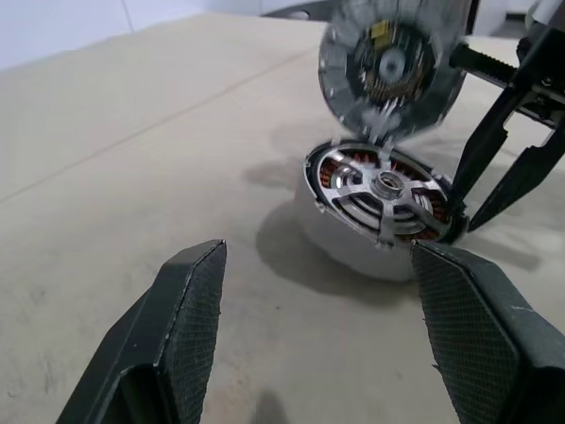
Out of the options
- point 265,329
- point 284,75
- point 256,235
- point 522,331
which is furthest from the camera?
point 284,75

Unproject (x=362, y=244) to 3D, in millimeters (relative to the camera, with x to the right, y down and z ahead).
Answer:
(36, 15, 169)

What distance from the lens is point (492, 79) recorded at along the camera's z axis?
0.188 meters

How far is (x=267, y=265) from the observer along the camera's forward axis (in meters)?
0.194

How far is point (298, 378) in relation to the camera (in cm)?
14.6

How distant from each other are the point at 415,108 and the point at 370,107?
0.025m

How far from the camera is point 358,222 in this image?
0.571 feet

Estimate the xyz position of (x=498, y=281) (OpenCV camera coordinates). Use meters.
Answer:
(0.042, 0.014, 0.072)

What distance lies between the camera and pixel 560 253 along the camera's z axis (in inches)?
7.38

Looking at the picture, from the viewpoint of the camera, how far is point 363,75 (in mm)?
207

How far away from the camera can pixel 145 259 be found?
0.207m

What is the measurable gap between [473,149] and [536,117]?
0.037 meters

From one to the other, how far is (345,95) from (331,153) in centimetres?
3.8

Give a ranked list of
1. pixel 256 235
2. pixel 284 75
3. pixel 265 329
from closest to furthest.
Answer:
pixel 265 329 < pixel 256 235 < pixel 284 75

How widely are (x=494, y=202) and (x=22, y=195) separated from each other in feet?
1.030

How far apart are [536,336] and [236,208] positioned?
0.626 feet

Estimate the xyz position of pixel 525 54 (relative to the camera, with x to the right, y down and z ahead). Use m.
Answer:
(0.117, -0.076, 0.176)

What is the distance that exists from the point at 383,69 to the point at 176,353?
0.187 meters

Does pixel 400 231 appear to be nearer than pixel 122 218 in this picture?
Yes

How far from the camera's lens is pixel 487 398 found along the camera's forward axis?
0.065 meters

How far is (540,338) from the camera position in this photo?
0.060m

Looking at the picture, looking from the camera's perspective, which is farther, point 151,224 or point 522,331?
point 151,224
